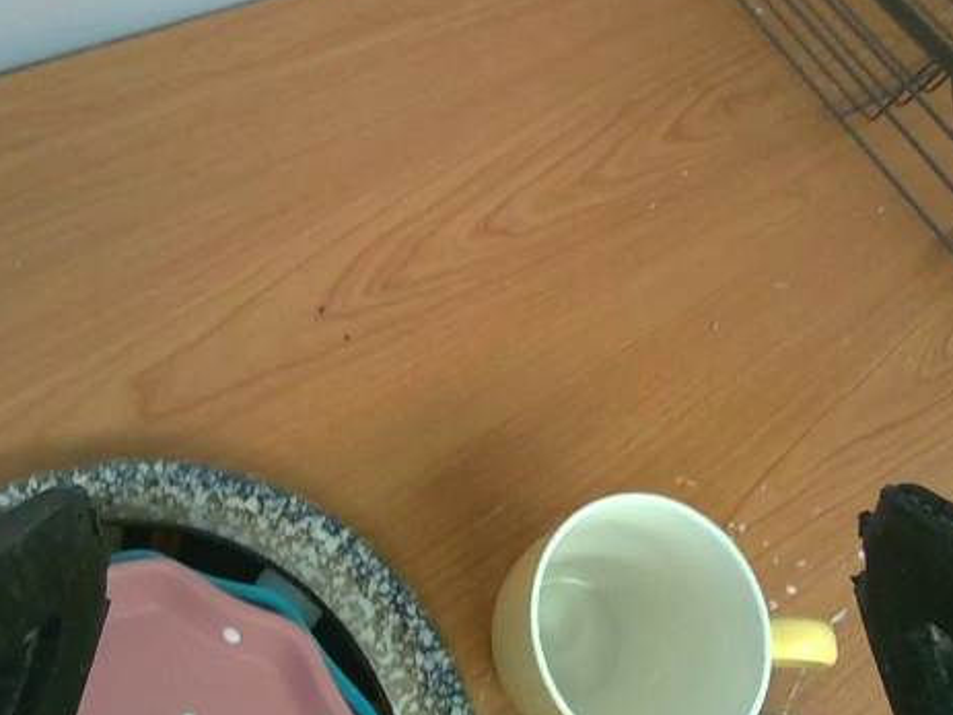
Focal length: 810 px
Q1. Seen from the wrist camera, if the arm fetches the yellow handled mug near 630,625 and brings it back to the gripper's starting point, is the trip back a move to the left?
A1. Yes

Q2. Suppose two copies of the wide grey speckled plate near 233,505 slid sideways at the same speed in opposite directions. Which way, left or right, is the one that exits the photo first going?
A2. Left

